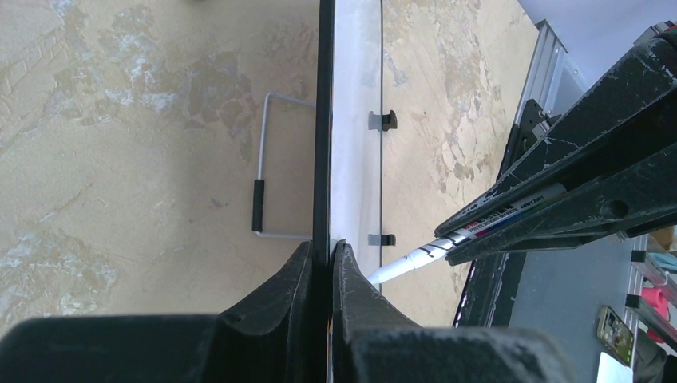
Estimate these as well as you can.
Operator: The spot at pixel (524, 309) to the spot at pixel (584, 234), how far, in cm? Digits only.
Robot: 47.3
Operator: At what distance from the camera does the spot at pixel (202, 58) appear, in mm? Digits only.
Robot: 339
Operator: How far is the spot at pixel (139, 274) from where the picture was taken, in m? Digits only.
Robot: 0.294
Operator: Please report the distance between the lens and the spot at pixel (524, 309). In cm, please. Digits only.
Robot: 57.7
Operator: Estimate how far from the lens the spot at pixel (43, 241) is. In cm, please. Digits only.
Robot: 26.3
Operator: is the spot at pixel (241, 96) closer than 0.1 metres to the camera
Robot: Nope
